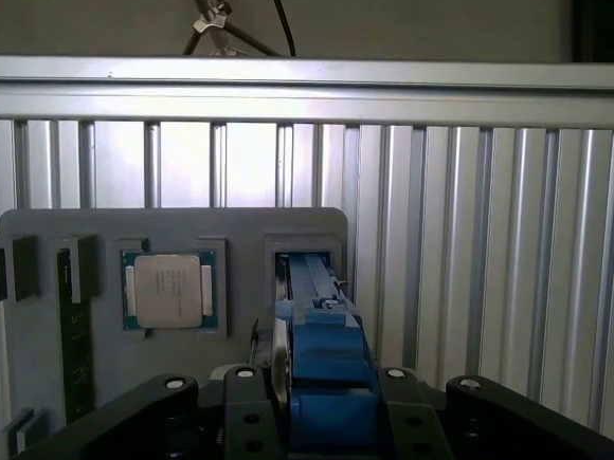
Planning a pinch grasp on the square white-topped chip: how wide is it?
about 3.6 centimetres
Estimate the camera's range to the square white-topped chip.
about 22.9 centimetres
